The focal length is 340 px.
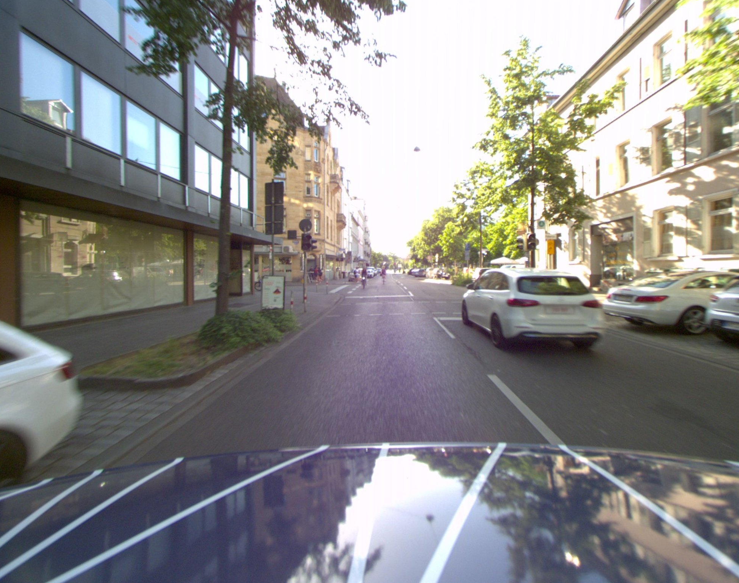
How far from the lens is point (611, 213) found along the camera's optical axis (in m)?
18.5

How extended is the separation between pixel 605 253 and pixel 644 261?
3.33 m

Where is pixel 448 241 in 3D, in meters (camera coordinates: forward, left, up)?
(44.98, -10.65, 6.70)

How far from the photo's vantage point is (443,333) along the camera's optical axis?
27.4 ft

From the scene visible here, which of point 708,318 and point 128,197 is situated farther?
point 128,197

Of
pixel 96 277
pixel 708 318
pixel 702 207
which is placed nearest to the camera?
pixel 708 318

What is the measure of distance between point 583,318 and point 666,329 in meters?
4.14

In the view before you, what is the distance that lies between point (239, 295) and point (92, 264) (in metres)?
8.74

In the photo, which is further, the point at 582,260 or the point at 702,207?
the point at 582,260

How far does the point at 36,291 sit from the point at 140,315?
118 inches

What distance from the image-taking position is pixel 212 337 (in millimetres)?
6645

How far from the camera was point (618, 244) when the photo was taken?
18.0 m

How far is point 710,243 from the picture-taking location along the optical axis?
12.8 m

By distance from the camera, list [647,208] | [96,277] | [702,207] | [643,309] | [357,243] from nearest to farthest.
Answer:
[643,309], [96,277], [702,207], [647,208], [357,243]

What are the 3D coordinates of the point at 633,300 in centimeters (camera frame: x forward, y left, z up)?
(774, -616, -21)

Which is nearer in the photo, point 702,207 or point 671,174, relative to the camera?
point 702,207

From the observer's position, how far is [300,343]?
322 inches

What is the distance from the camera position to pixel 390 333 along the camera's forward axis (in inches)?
344

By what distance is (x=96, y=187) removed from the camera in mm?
8794

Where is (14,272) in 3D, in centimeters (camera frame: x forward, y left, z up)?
(710, 692, 40)

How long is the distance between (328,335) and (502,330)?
4488mm

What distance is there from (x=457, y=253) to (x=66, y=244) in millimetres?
42011

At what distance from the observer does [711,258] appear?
1256 cm
